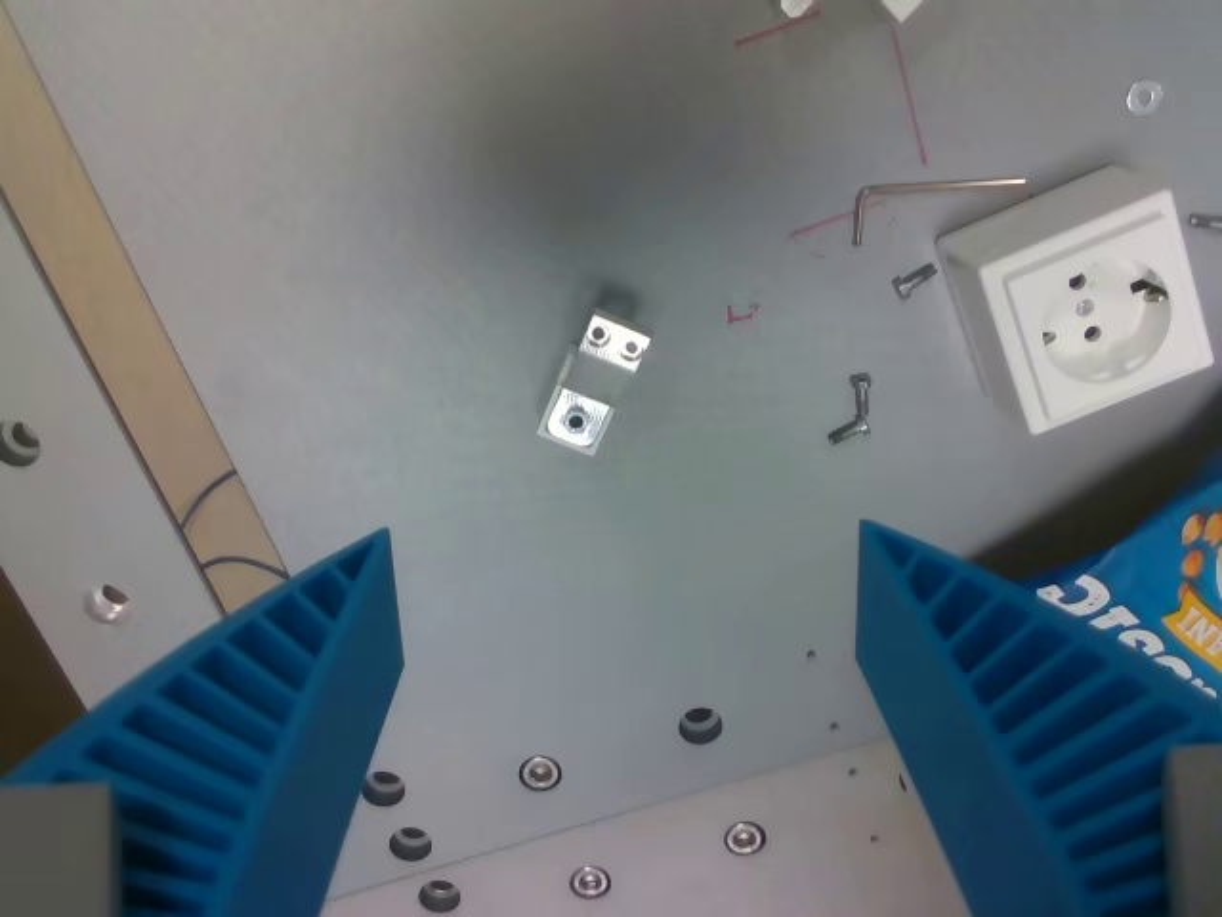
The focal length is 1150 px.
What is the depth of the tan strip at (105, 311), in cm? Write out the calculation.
Real span ≈ 2.4 cm
Edges: (71, 329), (144, 292)
Apparent span = √((144 - 71)² + (329 - 292)²) = 82 px
Depth = focal length × real span / apparent span = 1150 × 2.4 / 82 = 33.7 cm
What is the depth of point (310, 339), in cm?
33.2
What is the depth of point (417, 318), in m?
0.33
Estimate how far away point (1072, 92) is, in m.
0.31
